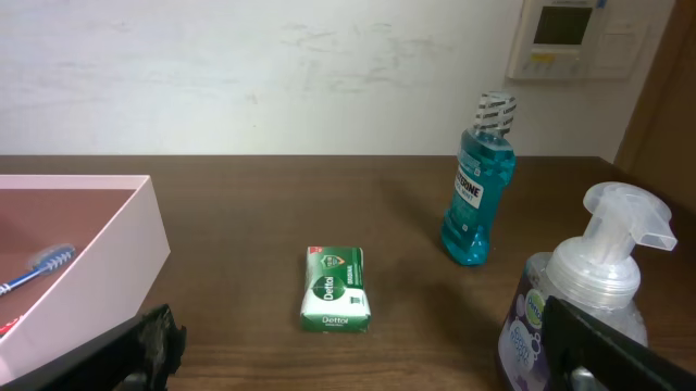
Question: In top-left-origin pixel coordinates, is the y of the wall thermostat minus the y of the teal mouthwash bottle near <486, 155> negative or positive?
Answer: negative

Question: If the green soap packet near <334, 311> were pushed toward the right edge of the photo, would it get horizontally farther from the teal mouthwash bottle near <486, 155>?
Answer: no

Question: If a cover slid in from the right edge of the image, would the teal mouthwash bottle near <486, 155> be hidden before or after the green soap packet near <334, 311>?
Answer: before

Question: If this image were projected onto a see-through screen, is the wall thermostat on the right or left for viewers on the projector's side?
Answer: right

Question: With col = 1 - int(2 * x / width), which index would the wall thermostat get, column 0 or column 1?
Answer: column 0

